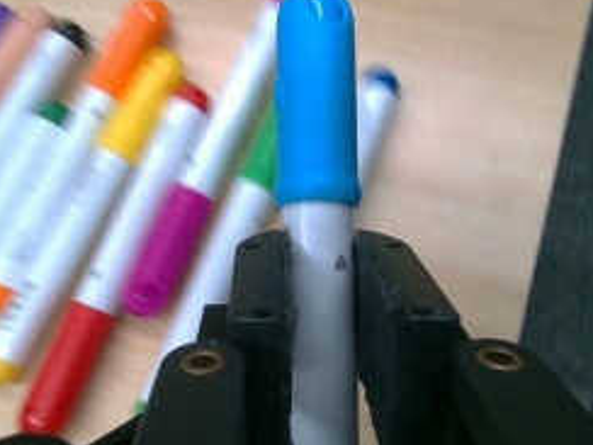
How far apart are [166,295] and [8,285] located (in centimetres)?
5.6

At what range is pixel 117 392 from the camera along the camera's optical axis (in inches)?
7.04

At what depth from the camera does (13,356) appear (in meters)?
0.173

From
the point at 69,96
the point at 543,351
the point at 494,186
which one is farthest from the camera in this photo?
the point at 543,351

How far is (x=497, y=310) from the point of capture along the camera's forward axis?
0.182 meters

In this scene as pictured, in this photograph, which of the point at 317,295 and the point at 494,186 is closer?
the point at 317,295

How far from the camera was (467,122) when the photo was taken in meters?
0.203

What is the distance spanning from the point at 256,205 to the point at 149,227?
0.127ft

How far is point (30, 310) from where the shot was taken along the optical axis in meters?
0.176

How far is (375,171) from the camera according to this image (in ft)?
0.655

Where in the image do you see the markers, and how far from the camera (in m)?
[64, 200], 0.190 m

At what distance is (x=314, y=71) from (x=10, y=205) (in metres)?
0.138

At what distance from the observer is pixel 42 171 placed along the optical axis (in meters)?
0.193

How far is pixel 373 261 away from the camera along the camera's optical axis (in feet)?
0.302

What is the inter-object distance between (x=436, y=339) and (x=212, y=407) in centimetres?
3.3

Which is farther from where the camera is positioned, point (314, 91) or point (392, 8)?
point (392, 8)

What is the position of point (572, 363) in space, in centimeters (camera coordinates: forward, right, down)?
(76.9, 39.6, 20.3)

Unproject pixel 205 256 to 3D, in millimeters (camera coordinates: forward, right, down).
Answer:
(180, -31, 12)
